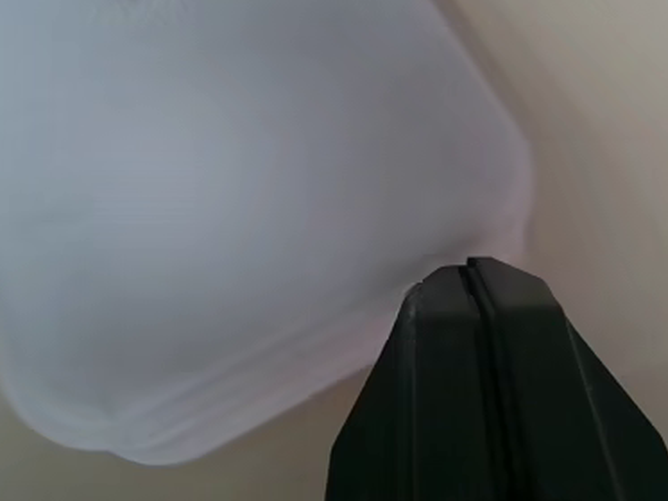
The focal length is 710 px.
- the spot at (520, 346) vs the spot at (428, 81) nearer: the spot at (520, 346)
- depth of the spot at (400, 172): 9.9 centimeters
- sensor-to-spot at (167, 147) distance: 10.1 centimeters
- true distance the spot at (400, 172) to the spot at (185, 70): 3.5 centimeters
